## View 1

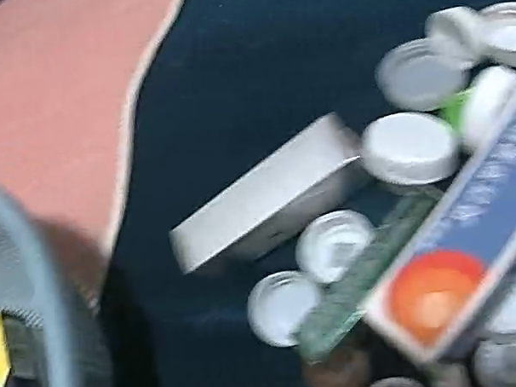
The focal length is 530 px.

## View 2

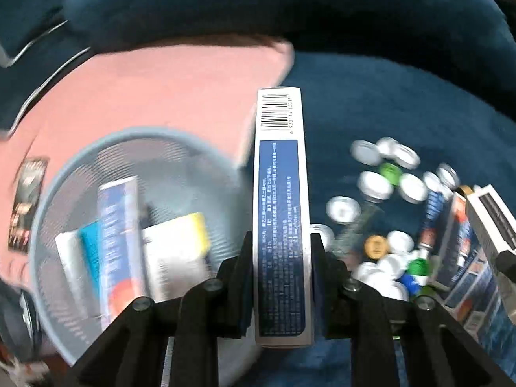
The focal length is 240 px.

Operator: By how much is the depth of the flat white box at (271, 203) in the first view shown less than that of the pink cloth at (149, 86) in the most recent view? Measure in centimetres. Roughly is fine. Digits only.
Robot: 13
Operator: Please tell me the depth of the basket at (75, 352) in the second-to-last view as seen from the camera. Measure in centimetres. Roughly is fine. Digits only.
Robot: 20
